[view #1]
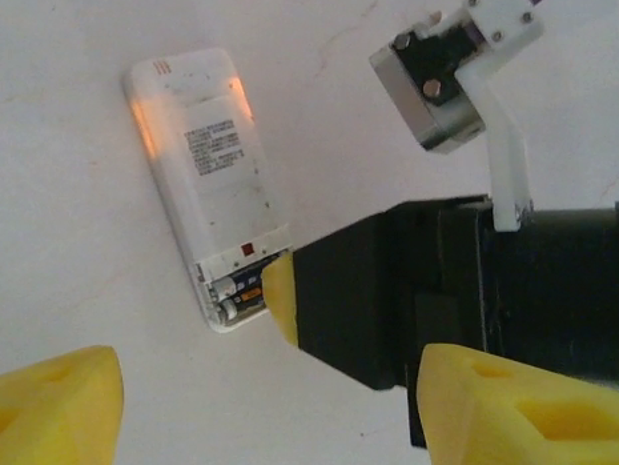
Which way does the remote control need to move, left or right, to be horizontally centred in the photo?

Right.

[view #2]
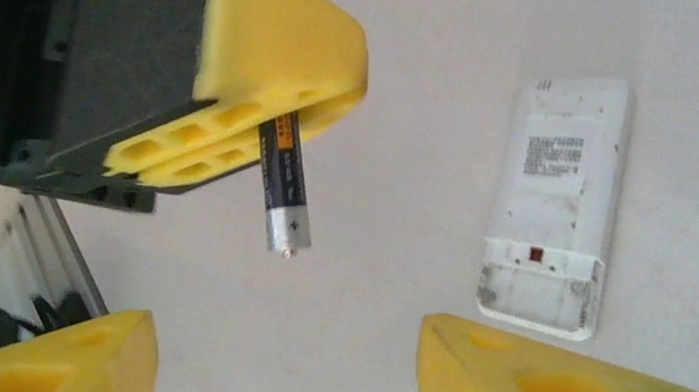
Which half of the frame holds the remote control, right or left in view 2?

Right.

